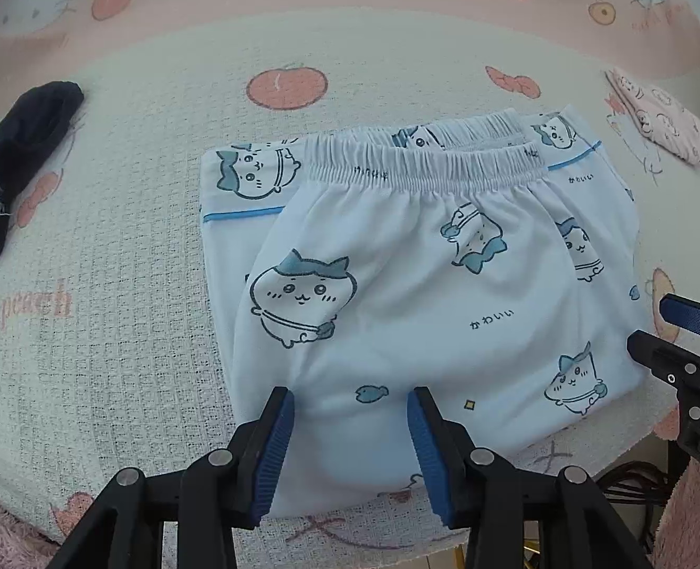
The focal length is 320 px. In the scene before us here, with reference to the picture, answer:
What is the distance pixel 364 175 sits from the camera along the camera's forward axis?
12.8cm

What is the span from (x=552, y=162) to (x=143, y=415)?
25.1 cm

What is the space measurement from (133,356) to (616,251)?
9.72 inches

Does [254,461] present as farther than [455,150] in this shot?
No

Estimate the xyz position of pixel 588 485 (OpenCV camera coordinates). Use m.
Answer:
(0.060, 0.049, 0.053)

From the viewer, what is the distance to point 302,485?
0.343 ft

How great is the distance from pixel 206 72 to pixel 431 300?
23.5 cm

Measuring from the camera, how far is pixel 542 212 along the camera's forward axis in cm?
13.4

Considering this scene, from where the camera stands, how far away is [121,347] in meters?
0.13

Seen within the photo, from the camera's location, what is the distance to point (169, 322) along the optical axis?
13.3 cm

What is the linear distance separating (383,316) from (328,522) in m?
0.09

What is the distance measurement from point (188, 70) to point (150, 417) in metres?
0.25

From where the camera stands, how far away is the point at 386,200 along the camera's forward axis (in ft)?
0.41

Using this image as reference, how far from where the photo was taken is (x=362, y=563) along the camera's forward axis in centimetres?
10.2

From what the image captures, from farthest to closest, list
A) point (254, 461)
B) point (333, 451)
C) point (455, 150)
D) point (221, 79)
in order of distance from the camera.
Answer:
point (221, 79)
point (455, 150)
point (333, 451)
point (254, 461)

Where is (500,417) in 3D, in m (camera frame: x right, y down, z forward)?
(0.058, 0.050, 0.108)

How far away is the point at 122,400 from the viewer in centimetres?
11.9

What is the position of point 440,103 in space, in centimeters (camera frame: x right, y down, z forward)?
(6.1, -12.6, 19.3)

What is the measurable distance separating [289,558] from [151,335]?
12.1 cm

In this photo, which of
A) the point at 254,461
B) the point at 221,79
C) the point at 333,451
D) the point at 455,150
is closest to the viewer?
the point at 254,461

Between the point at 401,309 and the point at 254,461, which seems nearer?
the point at 254,461

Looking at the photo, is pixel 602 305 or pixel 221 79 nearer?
pixel 602 305

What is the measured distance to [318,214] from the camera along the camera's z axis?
0.12 metres
